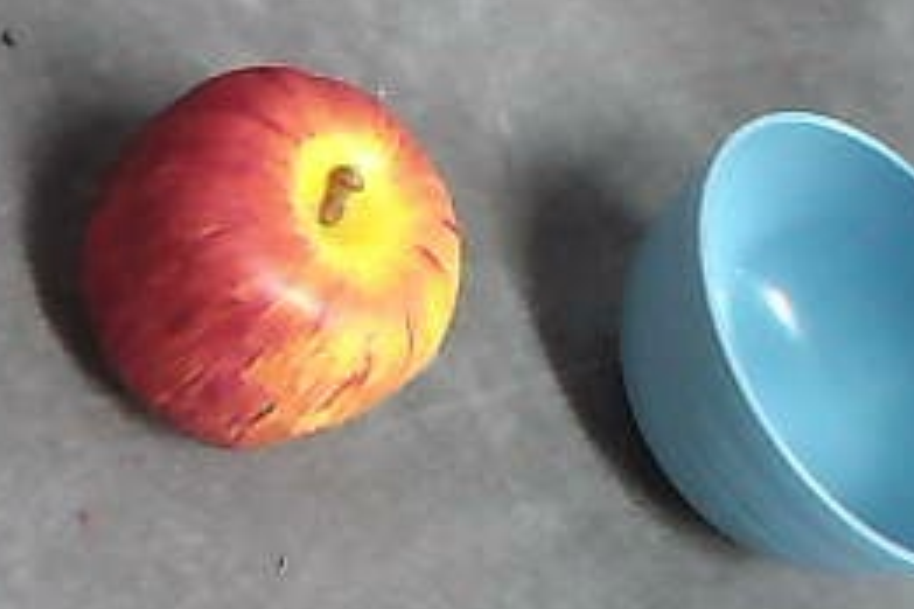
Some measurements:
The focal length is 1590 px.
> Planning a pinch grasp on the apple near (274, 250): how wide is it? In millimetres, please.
76mm
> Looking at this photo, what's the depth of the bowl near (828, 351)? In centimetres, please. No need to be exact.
45cm
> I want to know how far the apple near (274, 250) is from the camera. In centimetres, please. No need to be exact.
30cm
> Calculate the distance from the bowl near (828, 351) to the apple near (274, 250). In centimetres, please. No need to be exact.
23cm
